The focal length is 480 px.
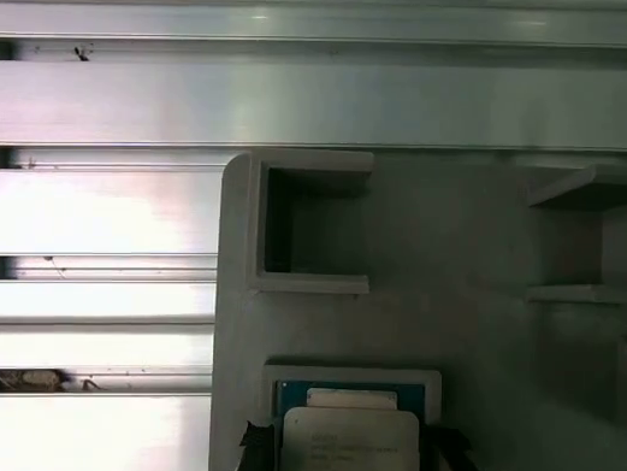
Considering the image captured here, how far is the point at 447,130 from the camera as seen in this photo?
0.175 metres

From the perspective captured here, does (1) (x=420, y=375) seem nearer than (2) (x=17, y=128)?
Yes

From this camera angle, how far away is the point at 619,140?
176 mm

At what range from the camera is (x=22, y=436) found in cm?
16.3

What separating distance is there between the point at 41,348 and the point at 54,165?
66 millimetres

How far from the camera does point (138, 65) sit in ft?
0.580

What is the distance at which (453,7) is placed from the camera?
0.592 ft

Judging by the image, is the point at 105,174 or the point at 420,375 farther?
the point at 105,174

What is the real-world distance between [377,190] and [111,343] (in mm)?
108

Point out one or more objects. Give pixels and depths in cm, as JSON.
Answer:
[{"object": "cpu", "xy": [347, 465], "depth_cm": 14.3}]

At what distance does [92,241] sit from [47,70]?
65 millimetres

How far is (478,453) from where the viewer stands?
158 mm

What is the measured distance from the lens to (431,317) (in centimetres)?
16.2

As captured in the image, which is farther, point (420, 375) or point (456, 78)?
point (456, 78)

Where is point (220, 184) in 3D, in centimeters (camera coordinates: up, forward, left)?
(1.8, 17.1, 3.3)

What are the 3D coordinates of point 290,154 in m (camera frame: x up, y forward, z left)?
(0.022, 0.131, 0.006)

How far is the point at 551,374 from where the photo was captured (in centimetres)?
16.1

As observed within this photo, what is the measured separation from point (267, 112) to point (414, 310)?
88 mm
